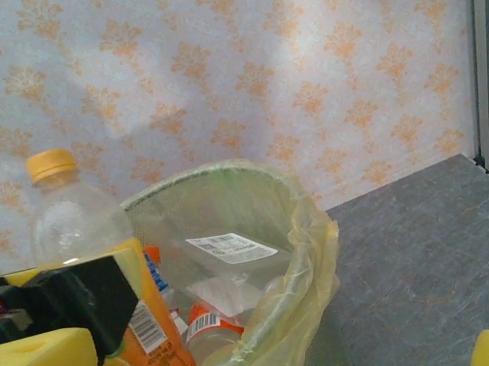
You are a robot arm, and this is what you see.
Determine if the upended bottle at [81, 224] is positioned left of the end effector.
yes

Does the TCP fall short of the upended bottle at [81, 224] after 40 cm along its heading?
no

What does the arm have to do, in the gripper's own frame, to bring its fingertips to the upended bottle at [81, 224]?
left by 13.6 cm, then down by 5.0 cm, then forward by 15.3 cm

